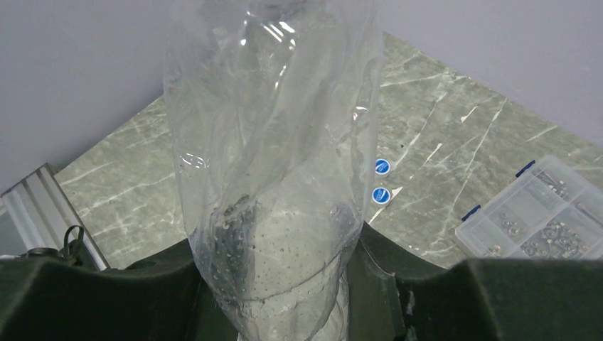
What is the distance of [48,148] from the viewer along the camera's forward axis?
59.6 centimetres

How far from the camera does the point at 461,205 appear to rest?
490 millimetres

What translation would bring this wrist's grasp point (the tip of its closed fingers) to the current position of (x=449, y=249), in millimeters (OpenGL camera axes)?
(220, -102, -314)

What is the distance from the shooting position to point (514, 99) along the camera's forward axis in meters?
0.56

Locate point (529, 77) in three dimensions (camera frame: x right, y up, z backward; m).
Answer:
(0.376, 0.154, -0.516)

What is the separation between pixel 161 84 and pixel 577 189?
0.78m

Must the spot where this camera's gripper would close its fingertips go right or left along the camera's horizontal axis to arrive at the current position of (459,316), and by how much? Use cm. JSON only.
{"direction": "right", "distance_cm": 2.4}

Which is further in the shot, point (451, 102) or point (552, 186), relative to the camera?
point (451, 102)

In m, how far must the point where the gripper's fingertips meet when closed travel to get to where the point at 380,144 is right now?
0.43

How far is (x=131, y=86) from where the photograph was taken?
0.63 meters

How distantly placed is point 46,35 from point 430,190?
670 mm

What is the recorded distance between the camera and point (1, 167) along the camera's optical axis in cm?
56.2

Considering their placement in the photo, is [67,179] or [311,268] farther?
[67,179]

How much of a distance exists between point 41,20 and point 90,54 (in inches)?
3.21

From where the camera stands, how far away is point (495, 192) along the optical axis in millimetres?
494

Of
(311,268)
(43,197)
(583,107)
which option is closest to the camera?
(311,268)

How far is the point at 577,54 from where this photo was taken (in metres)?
0.44

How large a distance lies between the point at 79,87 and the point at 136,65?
109 millimetres

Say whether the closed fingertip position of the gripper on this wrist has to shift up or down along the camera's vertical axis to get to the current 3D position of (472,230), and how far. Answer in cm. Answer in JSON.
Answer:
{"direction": "down", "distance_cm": 6.8}

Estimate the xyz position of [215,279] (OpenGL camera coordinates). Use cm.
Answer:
(-2.6, -3.2, -8.9)

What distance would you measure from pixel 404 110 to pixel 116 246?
1.869 feet

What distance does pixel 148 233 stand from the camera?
527mm

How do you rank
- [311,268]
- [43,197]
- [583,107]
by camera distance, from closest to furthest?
[311,268]
[583,107]
[43,197]

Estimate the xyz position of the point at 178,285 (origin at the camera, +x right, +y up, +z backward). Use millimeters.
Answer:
(-27, -24, -63)

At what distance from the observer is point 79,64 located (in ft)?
1.79

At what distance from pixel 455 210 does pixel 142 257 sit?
0.52 m
